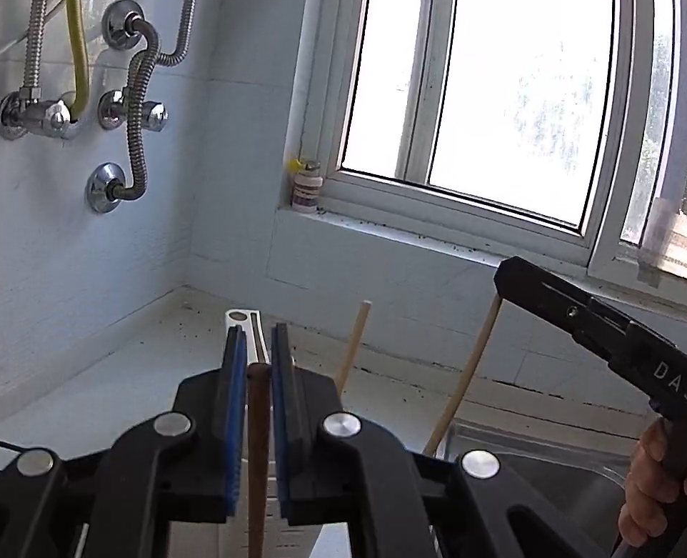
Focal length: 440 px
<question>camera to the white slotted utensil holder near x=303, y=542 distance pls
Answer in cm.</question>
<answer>31.1 cm</answer>
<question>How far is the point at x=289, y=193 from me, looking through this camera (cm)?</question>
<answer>68.3 cm</answer>
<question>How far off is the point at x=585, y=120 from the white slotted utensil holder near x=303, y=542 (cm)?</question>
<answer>70.3 cm</answer>
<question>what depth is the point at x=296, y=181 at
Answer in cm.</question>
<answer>66.7 cm</answer>
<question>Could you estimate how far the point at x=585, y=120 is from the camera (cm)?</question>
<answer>61.5 cm</answer>
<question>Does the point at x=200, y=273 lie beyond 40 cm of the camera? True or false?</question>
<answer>True</answer>
